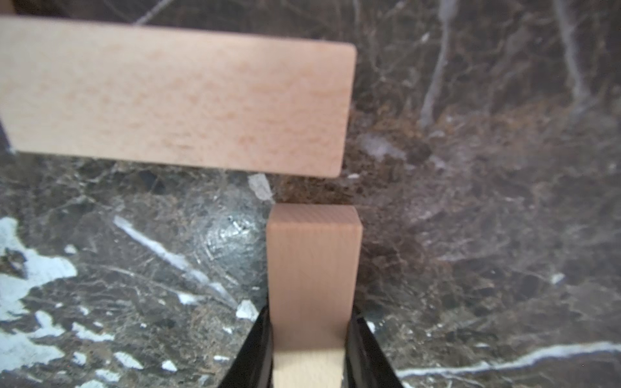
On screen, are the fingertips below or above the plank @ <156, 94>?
The fingertips appear below the plank @ <156, 94> in the shot.
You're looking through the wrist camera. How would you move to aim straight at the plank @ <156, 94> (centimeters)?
Roughly 3.8 cm to the left and 8.4 cm up.
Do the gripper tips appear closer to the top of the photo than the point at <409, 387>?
Yes.
